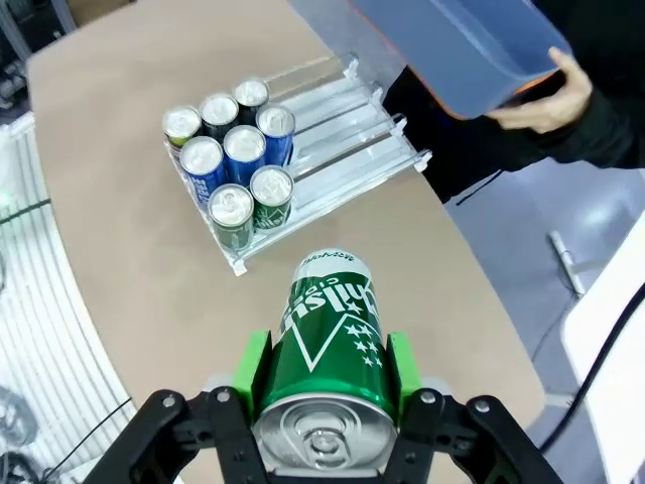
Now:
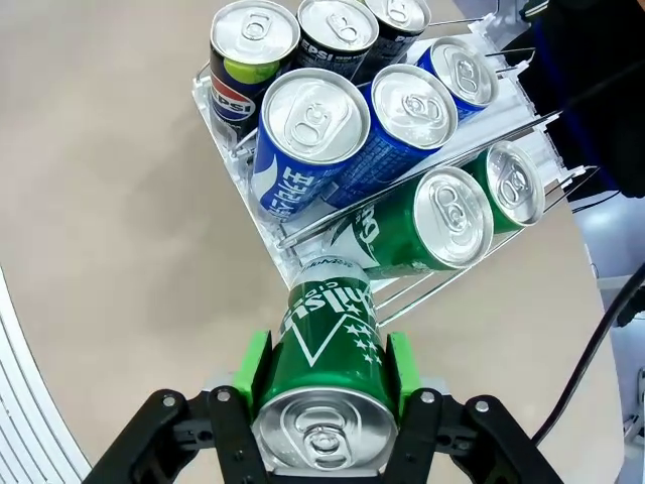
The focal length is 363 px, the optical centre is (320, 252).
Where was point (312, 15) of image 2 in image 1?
[207, 110]
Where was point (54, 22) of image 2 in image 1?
[83, 110]
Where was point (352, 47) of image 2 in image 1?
[224, 122]
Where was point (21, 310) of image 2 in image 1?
[78, 270]
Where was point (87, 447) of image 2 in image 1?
[111, 344]
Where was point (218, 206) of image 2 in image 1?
[183, 207]
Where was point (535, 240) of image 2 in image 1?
[390, 209]
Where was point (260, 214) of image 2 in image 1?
[202, 207]
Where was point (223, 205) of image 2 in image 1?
[185, 206]
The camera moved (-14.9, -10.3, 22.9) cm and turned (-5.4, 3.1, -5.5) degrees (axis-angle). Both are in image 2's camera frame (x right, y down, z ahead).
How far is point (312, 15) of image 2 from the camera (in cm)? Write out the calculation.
Match in image 1: (207, 110)
Lens distortion: too large to triangulate
Estimated depth: about 19.0 cm
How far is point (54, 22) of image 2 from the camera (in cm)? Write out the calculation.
Match in image 1: (83, 110)
Lens distortion: too large to triangulate
Estimated depth: about 26.2 cm
